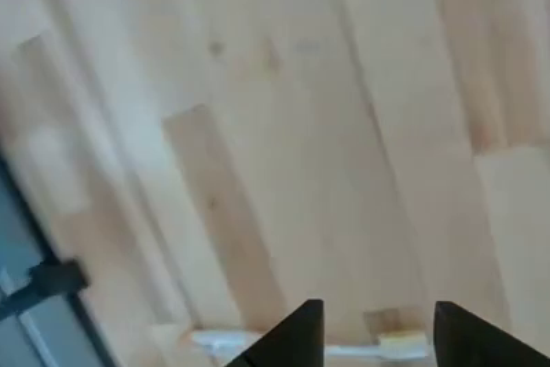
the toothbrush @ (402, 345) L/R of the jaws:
Right
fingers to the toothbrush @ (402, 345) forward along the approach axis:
14 centimeters
